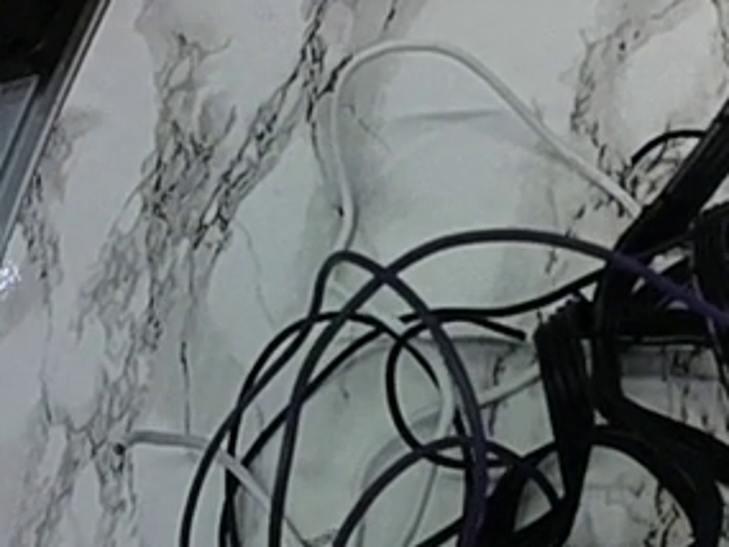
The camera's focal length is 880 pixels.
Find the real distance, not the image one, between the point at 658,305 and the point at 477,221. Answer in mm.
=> 58 mm
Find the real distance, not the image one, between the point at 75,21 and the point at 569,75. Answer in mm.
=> 196 mm
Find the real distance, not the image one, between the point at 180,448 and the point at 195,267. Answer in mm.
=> 51 mm
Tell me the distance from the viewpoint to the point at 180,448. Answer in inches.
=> 8.1 in
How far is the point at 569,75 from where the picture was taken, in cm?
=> 22.2 cm
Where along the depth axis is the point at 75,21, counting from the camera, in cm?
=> 32.0 cm
